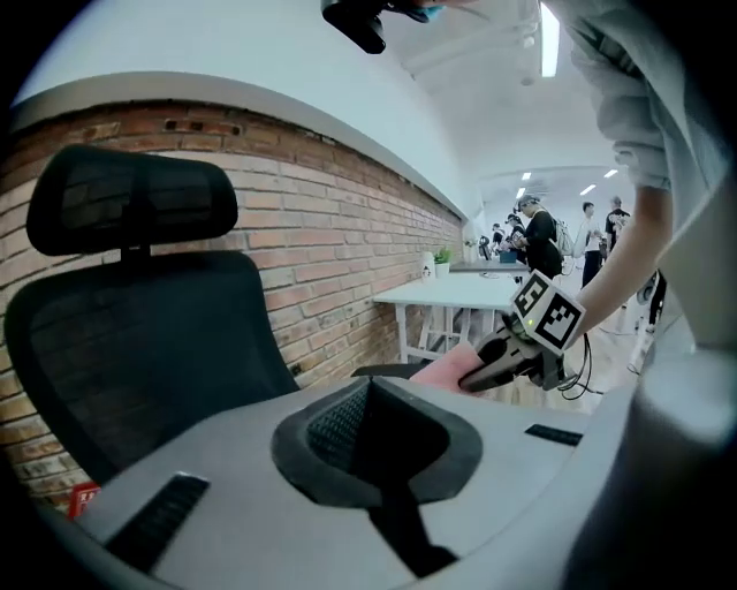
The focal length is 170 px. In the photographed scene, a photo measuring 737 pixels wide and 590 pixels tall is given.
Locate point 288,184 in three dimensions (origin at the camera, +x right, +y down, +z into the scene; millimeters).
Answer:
(-269, -365, 496)

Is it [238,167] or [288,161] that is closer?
[238,167]

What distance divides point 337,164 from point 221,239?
1.865 feet

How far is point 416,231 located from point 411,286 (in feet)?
1.644

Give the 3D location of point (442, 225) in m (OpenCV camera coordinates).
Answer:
(0.822, -0.764, 1.775)

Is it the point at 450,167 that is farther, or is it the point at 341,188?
the point at 450,167

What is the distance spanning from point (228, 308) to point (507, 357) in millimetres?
520

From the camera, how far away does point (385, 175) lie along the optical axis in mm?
917

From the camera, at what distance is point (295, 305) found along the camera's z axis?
1.780ft

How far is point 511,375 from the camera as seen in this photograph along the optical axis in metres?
0.185

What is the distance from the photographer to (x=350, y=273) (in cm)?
73.4

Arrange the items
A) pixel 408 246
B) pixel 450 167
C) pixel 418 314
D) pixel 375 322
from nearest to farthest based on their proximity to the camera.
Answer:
pixel 375 322
pixel 408 246
pixel 418 314
pixel 450 167

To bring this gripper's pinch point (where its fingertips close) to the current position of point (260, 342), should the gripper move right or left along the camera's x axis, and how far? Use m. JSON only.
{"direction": "left", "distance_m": 0.268}

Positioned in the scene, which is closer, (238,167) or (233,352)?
(233,352)

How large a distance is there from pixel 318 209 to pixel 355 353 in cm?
62.2

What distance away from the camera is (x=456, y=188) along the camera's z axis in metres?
1.844

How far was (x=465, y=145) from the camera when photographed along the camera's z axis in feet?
7.526

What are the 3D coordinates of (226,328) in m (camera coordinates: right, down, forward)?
(-0.305, 0.075, 0.308)

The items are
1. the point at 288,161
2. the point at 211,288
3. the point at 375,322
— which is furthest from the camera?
the point at 375,322

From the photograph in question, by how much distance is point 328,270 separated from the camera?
2.110 feet

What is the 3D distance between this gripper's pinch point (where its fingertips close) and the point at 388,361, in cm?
93.8

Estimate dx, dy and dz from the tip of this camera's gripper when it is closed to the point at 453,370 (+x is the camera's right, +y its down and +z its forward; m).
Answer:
(0.120, 0.064, 0.128)

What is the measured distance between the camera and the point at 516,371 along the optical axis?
182mm

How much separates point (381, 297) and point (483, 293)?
0.452 metres

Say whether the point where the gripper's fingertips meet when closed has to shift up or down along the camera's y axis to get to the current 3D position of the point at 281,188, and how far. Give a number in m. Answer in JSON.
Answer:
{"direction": "up", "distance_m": 0.397}

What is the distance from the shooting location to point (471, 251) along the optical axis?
7.220ft

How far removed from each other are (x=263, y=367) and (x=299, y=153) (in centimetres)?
70.5
